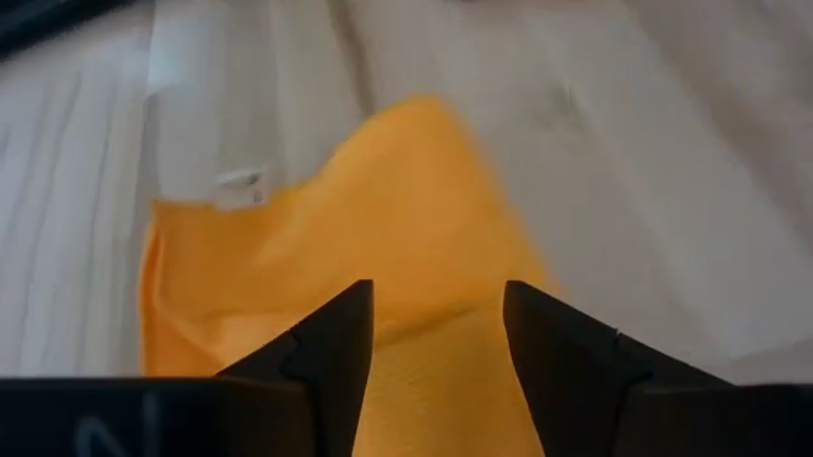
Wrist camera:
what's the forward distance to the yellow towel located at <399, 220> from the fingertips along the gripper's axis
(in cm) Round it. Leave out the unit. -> 6
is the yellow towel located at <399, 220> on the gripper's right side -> No
